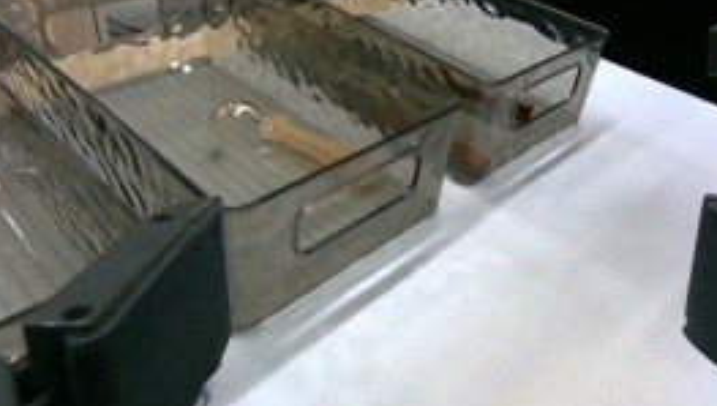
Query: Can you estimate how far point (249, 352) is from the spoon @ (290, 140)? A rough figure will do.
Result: About 166 mm
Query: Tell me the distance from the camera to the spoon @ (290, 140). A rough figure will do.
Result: About 399 mm
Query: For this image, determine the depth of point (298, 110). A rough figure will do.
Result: About 432 mm
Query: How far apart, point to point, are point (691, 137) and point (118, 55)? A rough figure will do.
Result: About 451 mm
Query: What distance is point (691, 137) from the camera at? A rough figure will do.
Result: About 460 mm
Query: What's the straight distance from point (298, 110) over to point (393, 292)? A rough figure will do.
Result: About 179 mm
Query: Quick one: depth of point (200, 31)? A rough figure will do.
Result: About 479 mm
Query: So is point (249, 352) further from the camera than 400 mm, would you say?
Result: Nope
